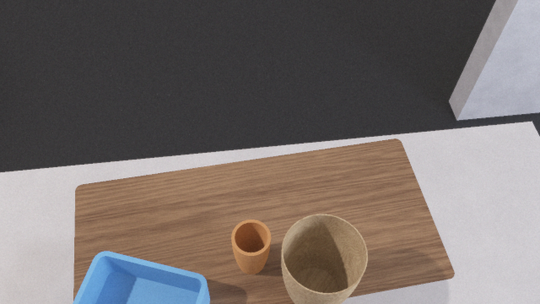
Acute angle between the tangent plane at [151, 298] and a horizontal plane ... 0°
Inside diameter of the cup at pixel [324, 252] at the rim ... 8.6 cm
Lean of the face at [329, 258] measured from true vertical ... 12°
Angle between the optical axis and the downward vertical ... 35°
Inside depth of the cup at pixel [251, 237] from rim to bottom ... 6.9 cm
